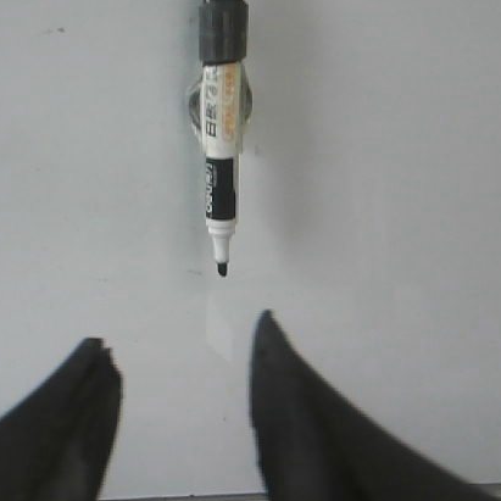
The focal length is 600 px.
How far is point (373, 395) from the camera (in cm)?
35.8
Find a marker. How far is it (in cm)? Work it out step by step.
Pixel: (226, 96)
Opposite edges: (199, 127), (243, 127)
Size in pixels = 243 − 199 = 44 px
True size ≈ 1.9 cm
Distance = focal length × true size / size in pixels = 600 × 1.9 / 44 = 25.9 cm
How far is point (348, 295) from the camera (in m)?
0.328
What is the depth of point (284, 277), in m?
0.322
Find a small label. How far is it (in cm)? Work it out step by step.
Pixel: (220, 170)
Opposite edges: (221, 160), (221, 220)
Size in pixels = 220 − 160 = 60 px
True size ≈ 2.8 cm
Distance = focal length × true size / size in pixels = 600 × 2.8 / 60 = 28.0 cm
